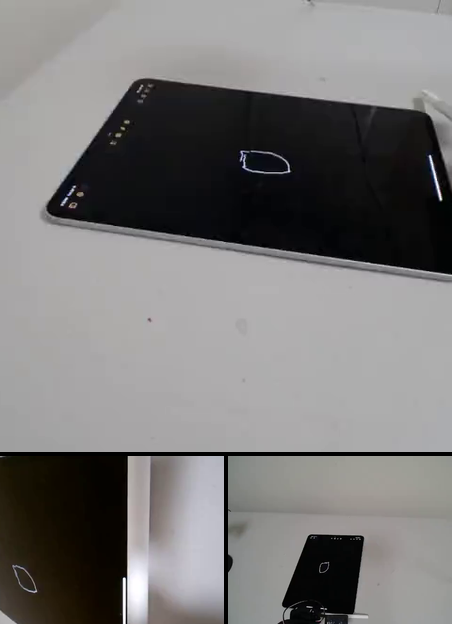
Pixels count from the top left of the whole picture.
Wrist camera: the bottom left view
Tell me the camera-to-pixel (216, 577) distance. ~7.0 cm
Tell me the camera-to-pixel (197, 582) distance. ~7.4 cm
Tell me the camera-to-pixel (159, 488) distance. ~7.6 cm
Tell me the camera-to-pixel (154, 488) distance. ~7.7 cm
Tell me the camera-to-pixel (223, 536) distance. ~6.6 cm
